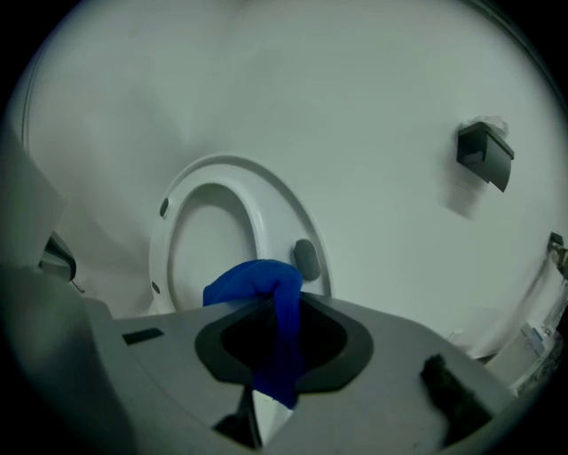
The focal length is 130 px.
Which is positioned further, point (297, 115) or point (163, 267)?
point (297, 115)

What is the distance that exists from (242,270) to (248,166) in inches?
4.25

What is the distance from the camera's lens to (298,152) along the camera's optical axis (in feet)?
1.187

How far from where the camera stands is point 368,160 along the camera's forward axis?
296 millimetres

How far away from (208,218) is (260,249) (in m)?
0.097

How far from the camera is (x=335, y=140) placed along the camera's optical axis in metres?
0.315

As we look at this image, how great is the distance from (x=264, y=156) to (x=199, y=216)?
1.037 ft

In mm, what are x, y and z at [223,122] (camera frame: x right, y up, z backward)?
(-249, 420, -432)

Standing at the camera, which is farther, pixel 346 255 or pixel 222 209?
pixel 346 255

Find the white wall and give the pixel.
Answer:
(354, 98)

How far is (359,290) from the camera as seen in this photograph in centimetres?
37.5

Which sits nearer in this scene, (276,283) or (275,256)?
(276,283)

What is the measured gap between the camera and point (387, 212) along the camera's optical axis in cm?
30.7

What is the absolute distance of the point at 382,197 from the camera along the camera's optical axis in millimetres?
304

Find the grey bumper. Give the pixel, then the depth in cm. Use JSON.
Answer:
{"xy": [305, 259], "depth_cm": 12.5}

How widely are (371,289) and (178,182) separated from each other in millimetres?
556

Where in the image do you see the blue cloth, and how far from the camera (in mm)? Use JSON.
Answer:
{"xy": [255, 283], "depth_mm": 100}

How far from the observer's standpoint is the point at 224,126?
0.433 meters

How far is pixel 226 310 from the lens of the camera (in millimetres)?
68

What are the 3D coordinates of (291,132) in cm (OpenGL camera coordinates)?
(1.9, 28.0, -35.4)
